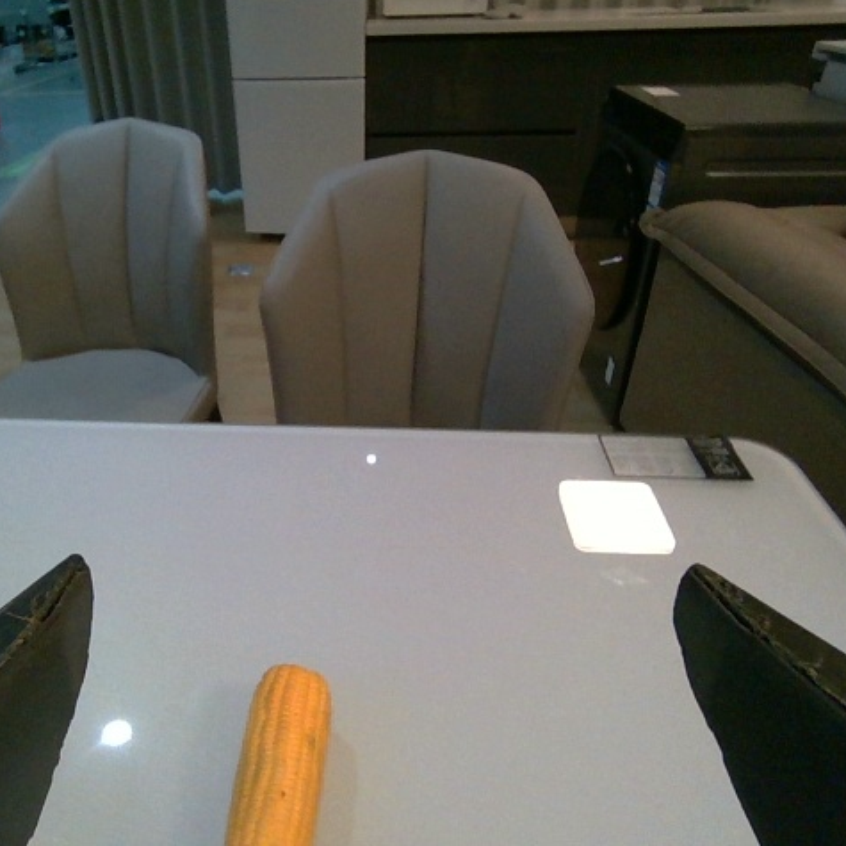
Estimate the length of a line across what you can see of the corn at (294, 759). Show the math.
True size ≈ 4.8 cm
Endpoints: (241, 751), (324, 764)
Size in pixels = √((324 - 241)² + (764 - 751)²) = 84 px
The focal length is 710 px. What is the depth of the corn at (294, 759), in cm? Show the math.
Distance = focal length × true size / size in pixels = 710 × 4.8 / 84 = 40.6 cm
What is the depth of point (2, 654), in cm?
7.8
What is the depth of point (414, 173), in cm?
100.1
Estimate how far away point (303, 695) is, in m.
0.43
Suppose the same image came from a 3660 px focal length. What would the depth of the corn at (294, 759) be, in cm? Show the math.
Distance = focal length × true size / size in pixels = 3660 × 4.8 / 84 = 209.1 cm
